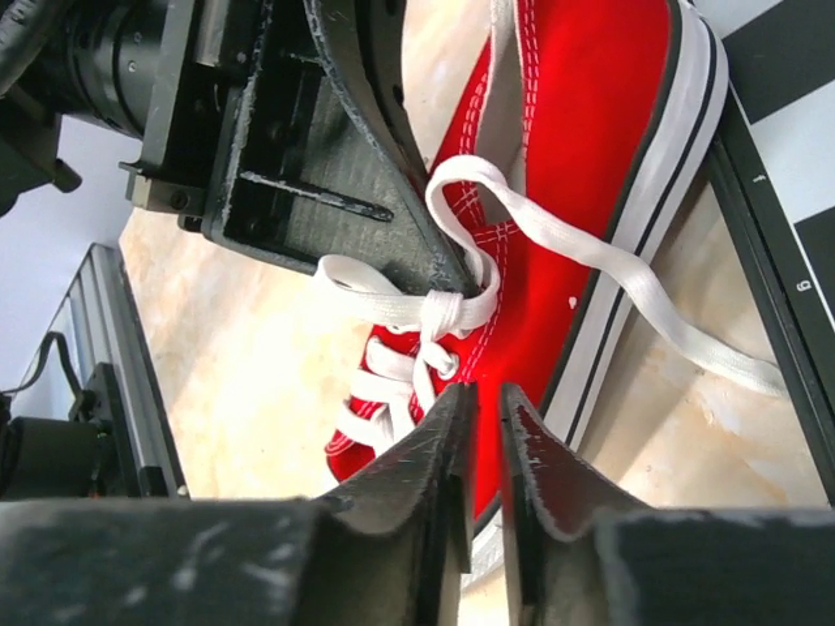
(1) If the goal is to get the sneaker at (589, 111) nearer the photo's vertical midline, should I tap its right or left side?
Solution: right
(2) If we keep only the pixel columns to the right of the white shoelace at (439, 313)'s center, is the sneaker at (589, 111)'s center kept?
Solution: yes
